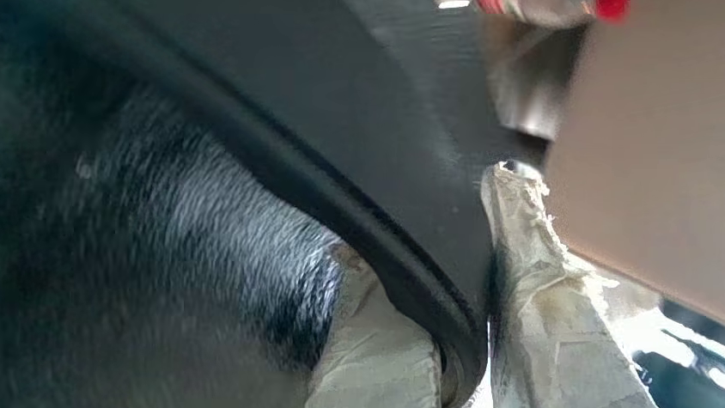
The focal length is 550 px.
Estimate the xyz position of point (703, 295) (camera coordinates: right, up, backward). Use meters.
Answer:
(0.344, -0.093, -0.530)

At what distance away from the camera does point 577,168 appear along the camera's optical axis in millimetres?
617

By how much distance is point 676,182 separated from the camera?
21.41 inches

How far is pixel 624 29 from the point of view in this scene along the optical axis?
22.19 inches

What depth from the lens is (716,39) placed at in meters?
0.504

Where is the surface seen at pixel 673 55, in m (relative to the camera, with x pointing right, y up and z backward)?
(0.311, 0.149, -0.533)

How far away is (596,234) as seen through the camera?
606 millimetres

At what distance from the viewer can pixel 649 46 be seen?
548 mm

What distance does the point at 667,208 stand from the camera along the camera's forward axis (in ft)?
1.806

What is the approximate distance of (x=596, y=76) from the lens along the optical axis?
0.592m

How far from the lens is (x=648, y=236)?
0.565 m

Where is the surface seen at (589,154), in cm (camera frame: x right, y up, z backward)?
(25.5, 5.6, -60.7)

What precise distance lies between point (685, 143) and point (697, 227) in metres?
0.086
